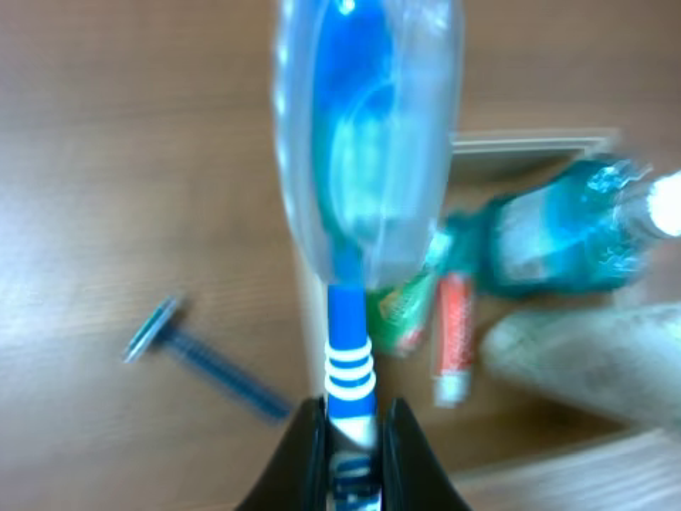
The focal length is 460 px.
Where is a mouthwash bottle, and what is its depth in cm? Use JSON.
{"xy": [573, 233], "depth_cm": 25.6}
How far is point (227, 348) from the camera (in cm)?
31.2
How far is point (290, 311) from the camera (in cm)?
32.3
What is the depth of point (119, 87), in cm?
31.1
